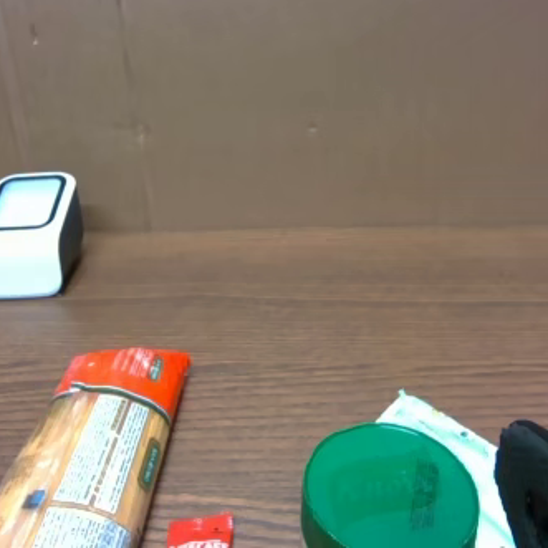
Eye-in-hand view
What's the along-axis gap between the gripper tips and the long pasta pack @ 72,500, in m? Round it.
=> Around 0.11 meters.
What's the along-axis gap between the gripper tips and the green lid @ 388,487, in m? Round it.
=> Around 0.07 meters.
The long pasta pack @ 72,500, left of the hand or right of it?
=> Left.
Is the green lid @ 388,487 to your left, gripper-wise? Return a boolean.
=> False
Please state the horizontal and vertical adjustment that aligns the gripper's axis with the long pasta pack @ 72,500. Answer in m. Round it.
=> Left: 0.08 meters, down: 0.15 meters.
